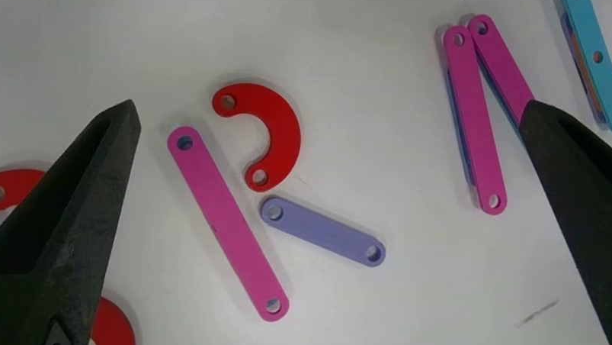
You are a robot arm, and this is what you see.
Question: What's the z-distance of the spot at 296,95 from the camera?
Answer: Maybe 0.312 m.

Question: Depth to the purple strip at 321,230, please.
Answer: 0.316 m.

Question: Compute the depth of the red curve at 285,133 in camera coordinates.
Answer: Roughly 0.306 m from the viewpoint.

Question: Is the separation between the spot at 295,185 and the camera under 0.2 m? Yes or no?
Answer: No.

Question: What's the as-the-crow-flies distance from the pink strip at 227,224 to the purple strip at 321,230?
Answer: Straight line: 0.060 m.

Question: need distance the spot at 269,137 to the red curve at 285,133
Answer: Somewhere around 0.011 m.

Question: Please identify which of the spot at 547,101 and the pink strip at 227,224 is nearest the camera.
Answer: The pink strip at 227,224 is nearer the lens.

